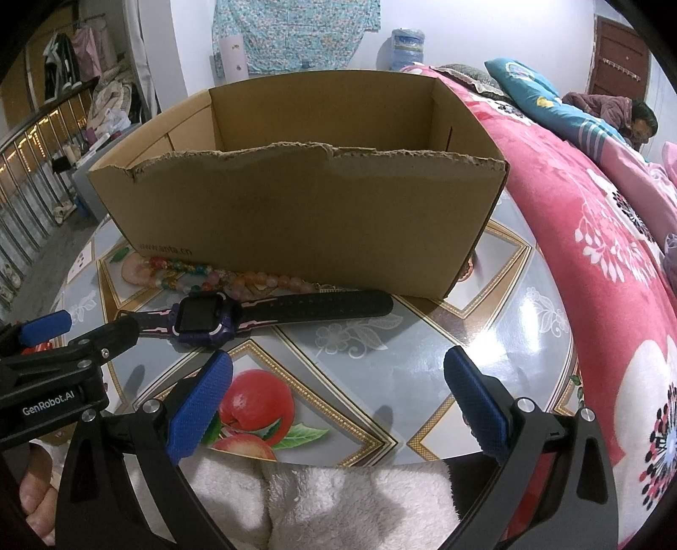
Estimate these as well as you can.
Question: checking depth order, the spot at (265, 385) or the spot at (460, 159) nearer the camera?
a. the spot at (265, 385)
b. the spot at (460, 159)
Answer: b.

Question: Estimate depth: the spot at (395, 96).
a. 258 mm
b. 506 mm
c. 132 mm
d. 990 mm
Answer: a.

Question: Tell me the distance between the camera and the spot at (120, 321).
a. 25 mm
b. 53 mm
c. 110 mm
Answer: c.

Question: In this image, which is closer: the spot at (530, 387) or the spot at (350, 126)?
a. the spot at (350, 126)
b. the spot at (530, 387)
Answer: b.

